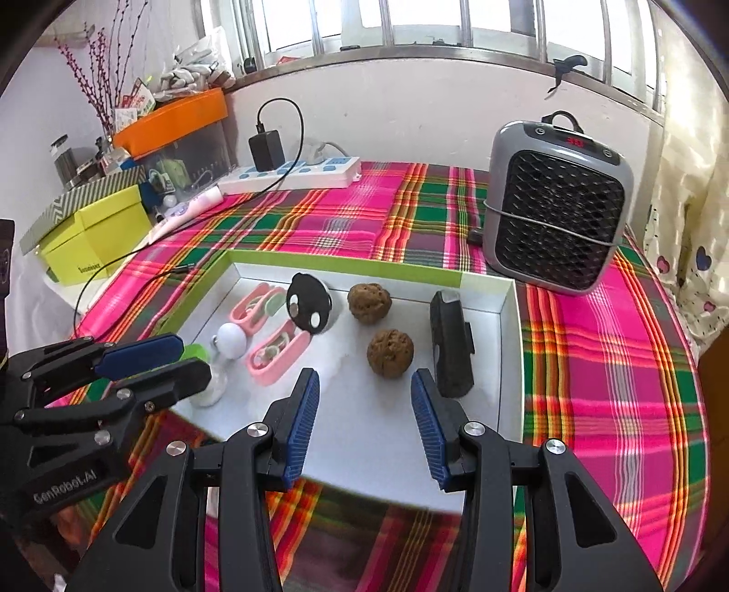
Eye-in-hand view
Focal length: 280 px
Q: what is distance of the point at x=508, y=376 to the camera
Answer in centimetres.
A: roughly 14.7 cm
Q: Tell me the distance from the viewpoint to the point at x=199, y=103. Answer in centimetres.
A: roughly 37.1 cm
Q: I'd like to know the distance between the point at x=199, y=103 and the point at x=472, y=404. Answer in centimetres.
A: roughly 63.6 cm
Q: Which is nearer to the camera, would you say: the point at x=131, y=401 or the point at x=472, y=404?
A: the point at x=131, y=401
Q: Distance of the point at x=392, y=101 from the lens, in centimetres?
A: roughly 41.5 cm
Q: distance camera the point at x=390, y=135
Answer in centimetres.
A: roughly 46.4 cm
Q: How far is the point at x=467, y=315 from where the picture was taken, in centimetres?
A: roughly 19.7 cm
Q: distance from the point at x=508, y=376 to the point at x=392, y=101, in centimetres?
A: roughly 49.6 cm
